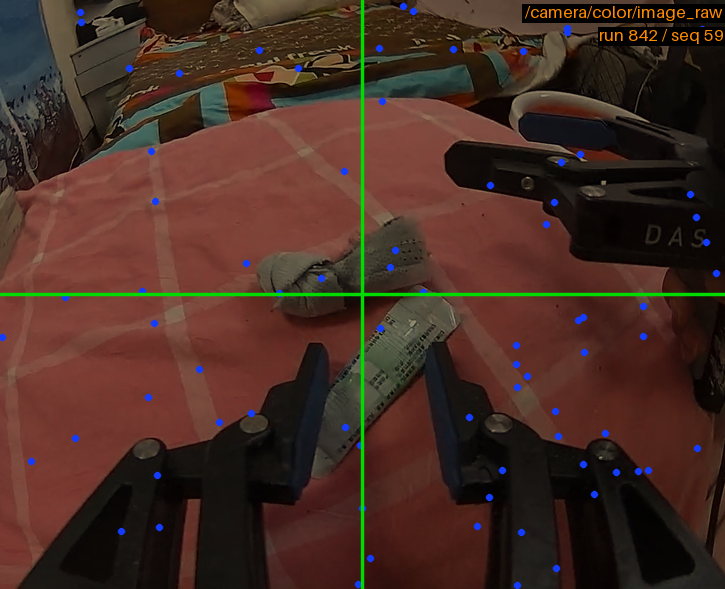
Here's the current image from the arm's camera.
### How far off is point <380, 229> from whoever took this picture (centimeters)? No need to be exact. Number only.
14

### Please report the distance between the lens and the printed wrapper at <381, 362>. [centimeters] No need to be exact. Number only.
12

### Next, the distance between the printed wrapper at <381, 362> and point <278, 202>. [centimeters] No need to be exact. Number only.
11

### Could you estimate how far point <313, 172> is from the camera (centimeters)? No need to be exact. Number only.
21

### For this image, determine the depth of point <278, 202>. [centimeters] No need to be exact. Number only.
19

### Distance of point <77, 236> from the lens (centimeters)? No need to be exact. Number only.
19

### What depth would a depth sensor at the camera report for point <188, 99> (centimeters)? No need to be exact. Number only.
47

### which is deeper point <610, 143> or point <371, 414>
point <610, 143>

